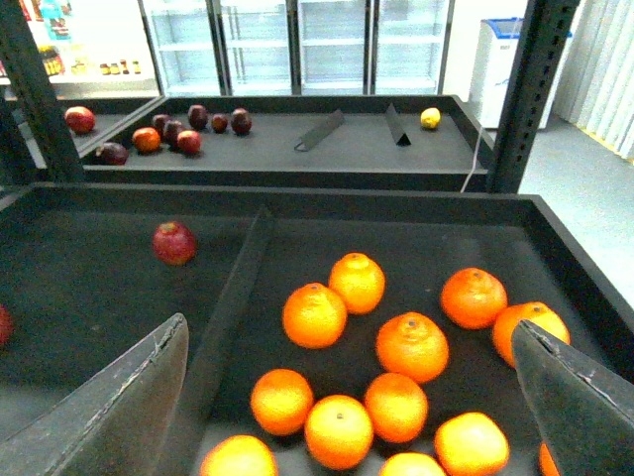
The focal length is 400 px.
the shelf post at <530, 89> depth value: 74.8 centimeters
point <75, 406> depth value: 6.7 centimeters
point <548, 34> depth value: 68.1 centimeters
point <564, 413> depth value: 8.1 centimeters
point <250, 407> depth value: 52.3 centimeters
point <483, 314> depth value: 58.1 centimeters
